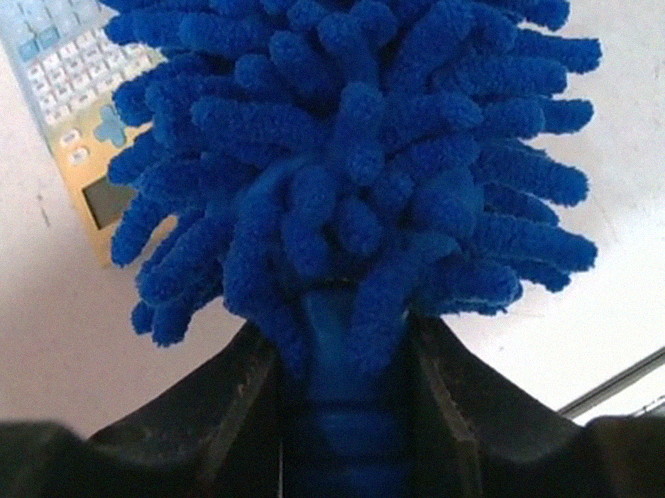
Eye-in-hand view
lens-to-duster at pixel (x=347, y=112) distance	0.116 m
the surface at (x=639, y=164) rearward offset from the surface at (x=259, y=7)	0.147 m
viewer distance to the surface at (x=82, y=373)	0.346 m
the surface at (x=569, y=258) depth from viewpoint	0.120 m
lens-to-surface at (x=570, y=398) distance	0.281 m
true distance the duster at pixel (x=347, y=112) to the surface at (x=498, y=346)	0.197 m
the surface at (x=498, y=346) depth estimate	0.289 m
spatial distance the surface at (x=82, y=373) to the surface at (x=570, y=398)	0.239 m
